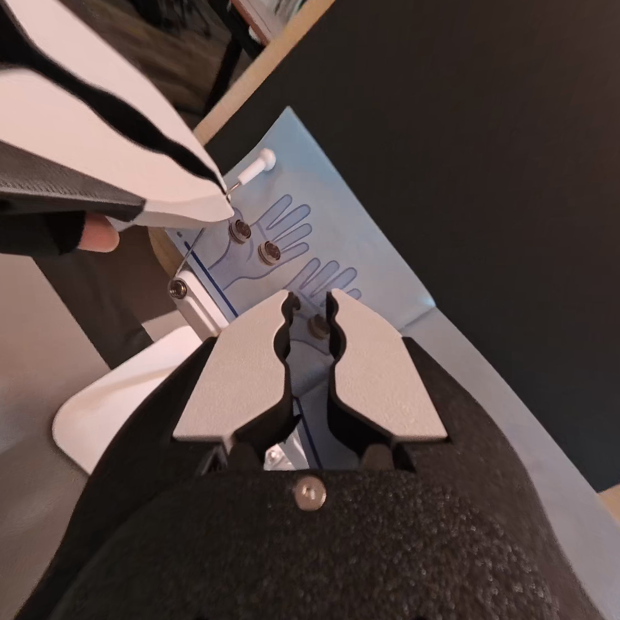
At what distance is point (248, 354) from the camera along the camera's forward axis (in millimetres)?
87

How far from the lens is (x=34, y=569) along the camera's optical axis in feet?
0.574

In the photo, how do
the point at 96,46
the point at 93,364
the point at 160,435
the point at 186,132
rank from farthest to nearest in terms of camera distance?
the point at 93,364
the point at 186,132
the point at 96,46
the point at 160,435

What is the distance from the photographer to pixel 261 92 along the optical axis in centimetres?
14.9

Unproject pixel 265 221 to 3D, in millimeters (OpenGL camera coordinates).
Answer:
(-26, 51, -151)

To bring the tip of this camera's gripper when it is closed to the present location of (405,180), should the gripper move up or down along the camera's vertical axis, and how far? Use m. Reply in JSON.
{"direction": "up", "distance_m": 0.059}

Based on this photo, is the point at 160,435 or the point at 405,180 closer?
the point at 160,435

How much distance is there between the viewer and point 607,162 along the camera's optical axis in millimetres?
117

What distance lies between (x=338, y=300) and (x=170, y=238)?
11.7 centimetres

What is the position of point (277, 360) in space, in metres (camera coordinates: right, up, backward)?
(-0.011, -0.016, -0.084)

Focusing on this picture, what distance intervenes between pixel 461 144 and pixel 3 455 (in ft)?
1.177

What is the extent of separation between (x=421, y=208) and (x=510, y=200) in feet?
0.132

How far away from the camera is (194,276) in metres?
0.159

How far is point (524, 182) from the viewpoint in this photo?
12.4 cm

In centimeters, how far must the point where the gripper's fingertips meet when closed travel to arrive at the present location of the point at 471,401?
9.2

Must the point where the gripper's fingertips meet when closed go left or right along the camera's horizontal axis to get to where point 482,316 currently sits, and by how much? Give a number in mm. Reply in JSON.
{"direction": "right", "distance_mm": 89}

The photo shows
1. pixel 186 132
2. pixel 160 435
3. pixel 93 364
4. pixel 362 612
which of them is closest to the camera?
pixel 362 612

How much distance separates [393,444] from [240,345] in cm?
5.6

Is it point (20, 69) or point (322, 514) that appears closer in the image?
point (322, 514)

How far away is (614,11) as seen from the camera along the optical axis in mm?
112

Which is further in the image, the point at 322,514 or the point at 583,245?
the point at 583,245

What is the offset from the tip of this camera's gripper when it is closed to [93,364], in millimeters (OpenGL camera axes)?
(-208, -60, -107)

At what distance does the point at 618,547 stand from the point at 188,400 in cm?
19.9

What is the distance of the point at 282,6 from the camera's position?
11.547 feet

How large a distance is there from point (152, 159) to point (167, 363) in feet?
0.796

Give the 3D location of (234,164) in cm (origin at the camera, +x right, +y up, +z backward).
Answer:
(-4.5, 8.7, -15.5)

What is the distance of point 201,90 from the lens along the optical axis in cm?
220.2
